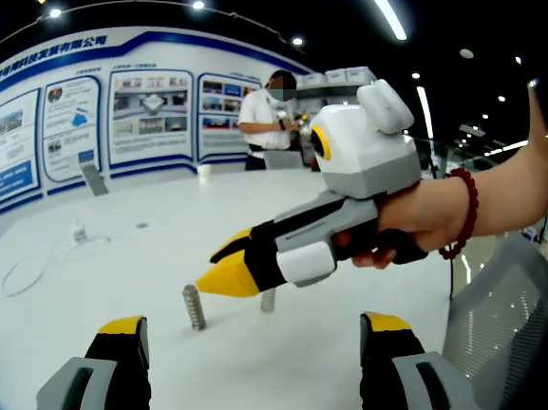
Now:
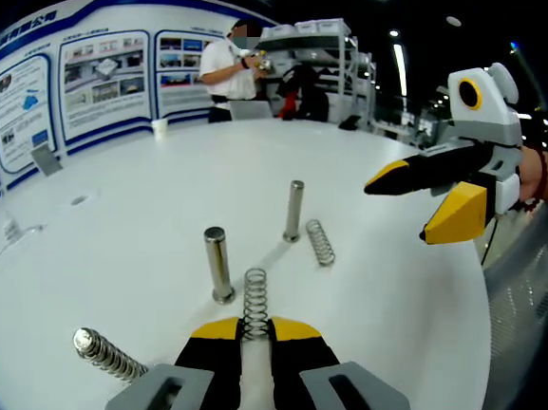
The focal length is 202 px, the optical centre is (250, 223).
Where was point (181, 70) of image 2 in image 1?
[222, 114]
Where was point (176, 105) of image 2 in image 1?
[215, 148]
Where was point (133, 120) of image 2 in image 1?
[175, 156]
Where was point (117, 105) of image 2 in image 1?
[161, 140]
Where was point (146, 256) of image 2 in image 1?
[205, 268]
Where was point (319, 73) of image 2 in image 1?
hidden
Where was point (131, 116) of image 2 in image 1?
[173, 152]
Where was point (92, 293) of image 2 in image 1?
[167, 284]
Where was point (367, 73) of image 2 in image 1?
hidden
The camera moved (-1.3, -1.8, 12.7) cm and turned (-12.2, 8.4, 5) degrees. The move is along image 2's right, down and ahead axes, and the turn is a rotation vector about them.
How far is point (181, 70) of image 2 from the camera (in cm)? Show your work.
Match in image 1: (222, 114)
Lens distortion: too large to triangulate
Depth by eye ≈ 169.3 cm
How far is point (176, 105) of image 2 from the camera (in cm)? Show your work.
Match in image 1: (215, 148)
Lens distortion: too large to triangulate
Depth by eye ≈ 188.7 cm
